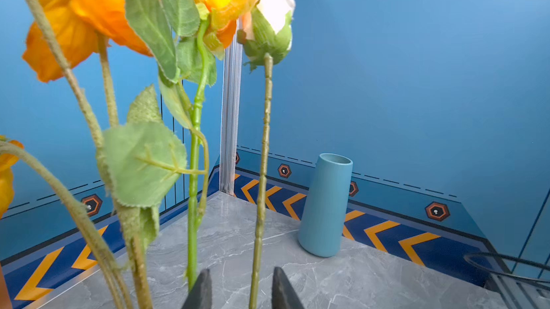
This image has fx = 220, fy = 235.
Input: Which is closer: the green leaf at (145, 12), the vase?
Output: The green leaf.
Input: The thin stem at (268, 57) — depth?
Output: 175 mm.
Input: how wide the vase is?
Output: 87 mm.
